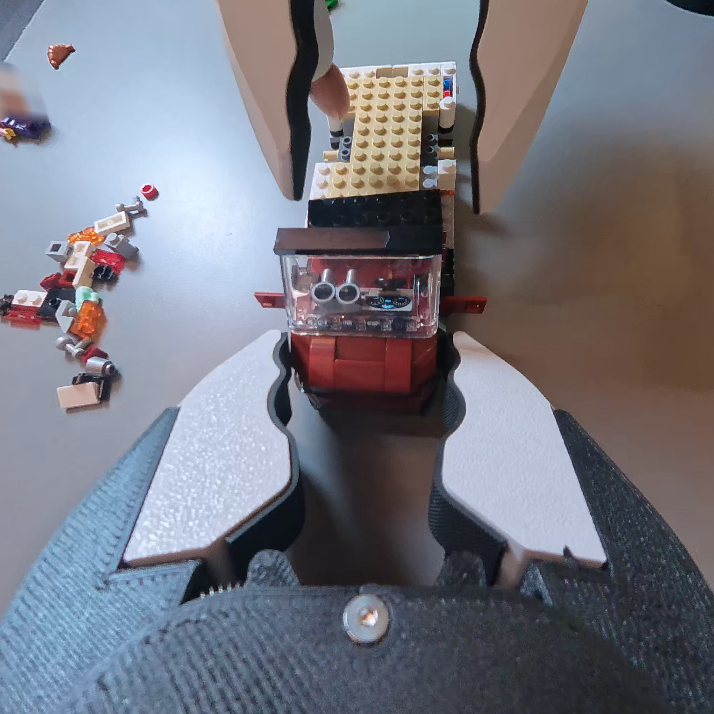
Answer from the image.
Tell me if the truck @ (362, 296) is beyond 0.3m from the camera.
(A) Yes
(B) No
(B)
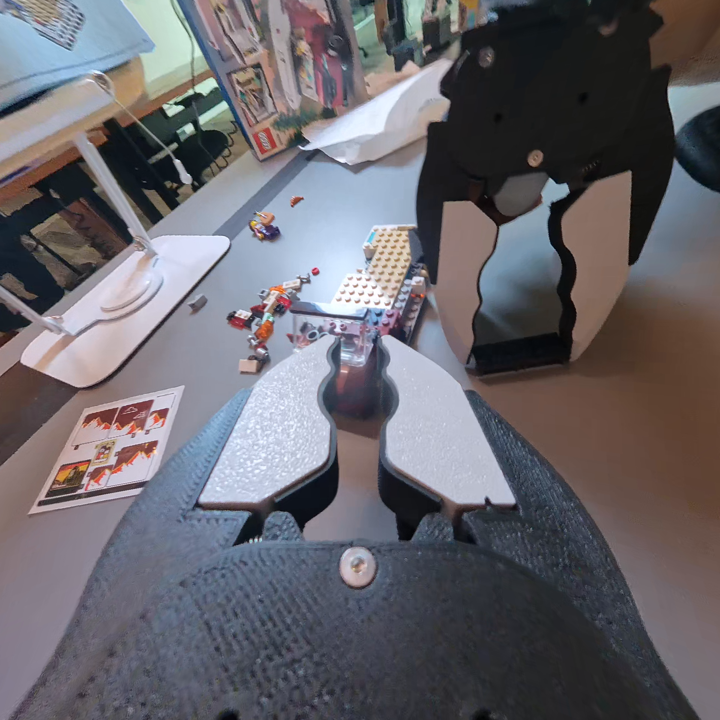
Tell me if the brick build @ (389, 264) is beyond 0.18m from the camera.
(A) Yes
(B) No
(A)
